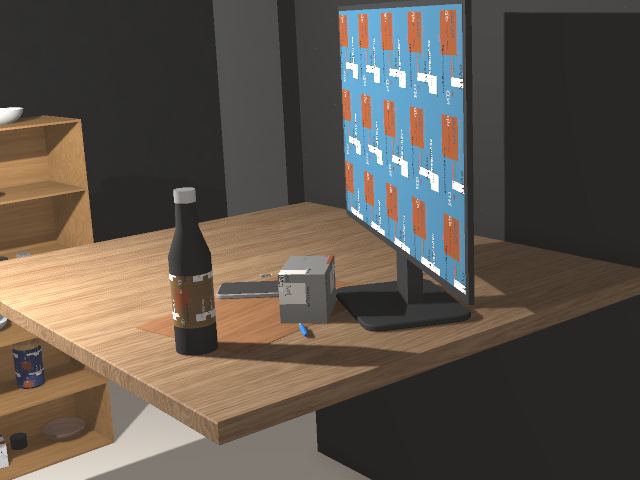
Prompt: Could you estimate how far the box at 307,289 is from the camera?
a) 9.0 ft
b) 32.5 ft
c) 4.7 ft
d) 17.1 ft
Response: c

Prompt: I'd like the distance from the camera to the spot at 19,236.
a) 8.6 ft
b) 2.2 ft
c) 4.4 ft
d) 17.0 ft
Response: a

Prompt: Looking at this photo, what's the depth of the monitor at 410,155?
a) 39.2 ft
b) 4.5 ft
c) 19.0 ft
d) 9.3 ft
Response: b

Prompt: When you look at this picture and think about how far things are from the camera, which would you say is nearer, the bottle at 191,280 or the phone at 248,290?
a) the phone
b) the bottle
Response: b

